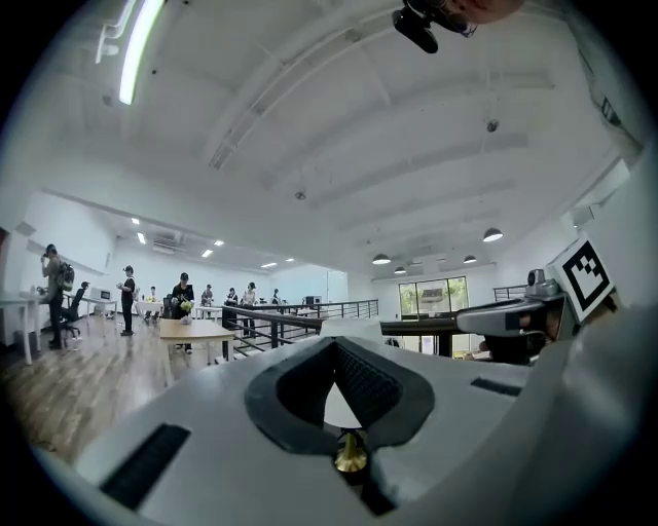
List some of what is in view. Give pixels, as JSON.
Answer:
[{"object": "lamp", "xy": [338, 409]}]

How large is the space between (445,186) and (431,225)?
1.867m

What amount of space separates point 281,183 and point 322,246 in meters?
2.298

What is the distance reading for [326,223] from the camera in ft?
16.618

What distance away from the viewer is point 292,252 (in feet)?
13.129

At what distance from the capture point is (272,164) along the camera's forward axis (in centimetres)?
267.5

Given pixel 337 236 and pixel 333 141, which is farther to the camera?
pixel 337 236

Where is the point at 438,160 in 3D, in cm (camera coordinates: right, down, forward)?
(226.9, -211.1, 249.9)

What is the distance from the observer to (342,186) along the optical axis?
136.62 inches

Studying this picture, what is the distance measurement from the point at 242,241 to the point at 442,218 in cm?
581.0

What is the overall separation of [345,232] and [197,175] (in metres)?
4.619

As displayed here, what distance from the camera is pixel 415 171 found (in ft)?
9.431

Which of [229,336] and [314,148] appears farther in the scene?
[314,148]

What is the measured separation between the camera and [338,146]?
237.3 cm

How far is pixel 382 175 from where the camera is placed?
308.9 cm

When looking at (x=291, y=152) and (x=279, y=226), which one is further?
(x=279, y=226)

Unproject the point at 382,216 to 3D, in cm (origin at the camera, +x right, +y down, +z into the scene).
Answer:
(165.0, -141.1, 454.6)

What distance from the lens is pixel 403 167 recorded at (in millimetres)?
2834
